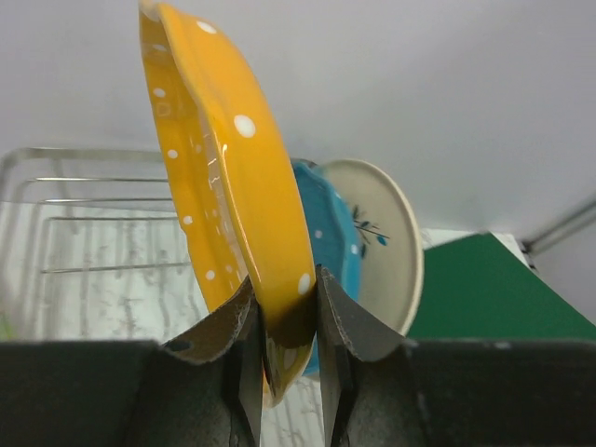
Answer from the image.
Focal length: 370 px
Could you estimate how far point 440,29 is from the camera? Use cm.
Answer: Approximately 29.9 centimetres.
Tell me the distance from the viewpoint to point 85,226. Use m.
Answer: Approximately 0.410 metres.
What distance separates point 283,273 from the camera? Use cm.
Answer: Approximately 10.7 centimetres.
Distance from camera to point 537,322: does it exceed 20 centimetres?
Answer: Yep.
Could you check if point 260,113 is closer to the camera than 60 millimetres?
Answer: Nope.
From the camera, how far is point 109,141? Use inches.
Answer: Approximately 13.9 inches.
